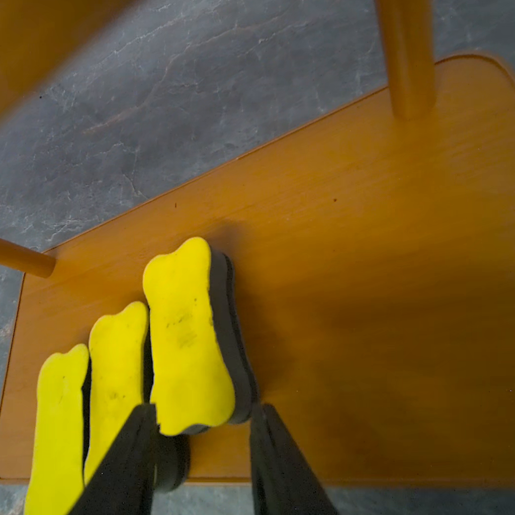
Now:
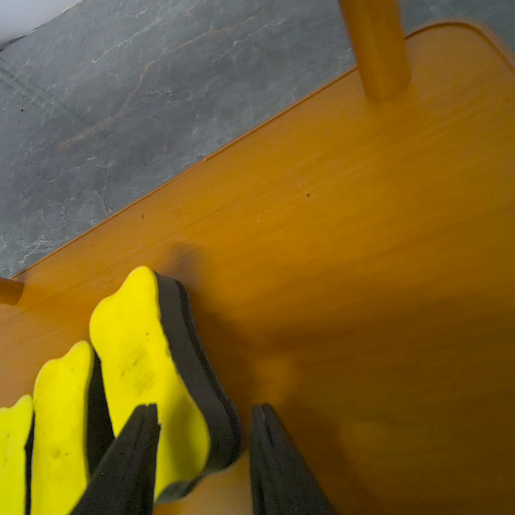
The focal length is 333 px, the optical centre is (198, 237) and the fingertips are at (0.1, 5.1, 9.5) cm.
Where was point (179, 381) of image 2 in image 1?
[216, 348]
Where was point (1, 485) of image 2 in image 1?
[58, 418]
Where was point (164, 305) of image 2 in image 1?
[213, 276]
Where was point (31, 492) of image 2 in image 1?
[90, 425]
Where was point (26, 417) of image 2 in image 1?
[82, 363]
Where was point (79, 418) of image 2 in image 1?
[136, 367]
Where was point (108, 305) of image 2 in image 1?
[163, 262]
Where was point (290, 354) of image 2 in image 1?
[316, 336]
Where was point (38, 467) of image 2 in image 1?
[95, 405]
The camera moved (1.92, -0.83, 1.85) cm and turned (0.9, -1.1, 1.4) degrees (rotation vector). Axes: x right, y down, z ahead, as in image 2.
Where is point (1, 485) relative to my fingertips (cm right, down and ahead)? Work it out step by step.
Match in image 1: (58, 418)
Lens distortion: small
Corrected for the turn = (58, 418) rotated by (-0.9, 1.1, -1.4) degrees = (69, 427)
Disparity in x = 69 - 1 = 68 px
Pixels from centre = 69 - 198 = -129 px
Depth = (focal length * move right - pixels from centre * move ahead) / disparity = (333 * 1.92 - (-129) * 1.85) / 68 = (639.36 - (-238.65)) / 68 = 878.01 / 68 = 12.9 cm
Right of the camera ~ -7.7 cm
Down from the camera ~ 9.0 cm
Offset = (right, down, depth) - fingertips = (-7.7, 9.0, 12.9) - (0.1, 5.1, 9.5) = (-7.8, 3.9, 3.4) cm
Between the fingers? no
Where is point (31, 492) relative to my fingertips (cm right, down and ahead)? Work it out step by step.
Match in image 1: (90, 425)
Lens distortion: small
Corrected for the turn = (90, 425) rotated by (-0.9, 1.1, -1.4) degrees = (101, 433)
Disparity in x = 101 - 31 = 70 px
Pixels from centre = 101 - 198 = -97 px
Depth = (focal length * move right - pixels from centre * move ahead) / disparity = (333 * 1.92 - (-97) * 1.85) / 70 = (639.36 - (-179.45)) / 70 = 818.81 / 70 = 11.7 cm
Right of the camera ~ -5.9 cm
Down from the camera ~ 8.4 cm
Offset = (right, down, depth) - fingertips = (-5.9, 8.4, 11.7) - (0.1, 5.1, 9.5) = (-6.0, 3.3, 2.2) cm
Between the fingers? no
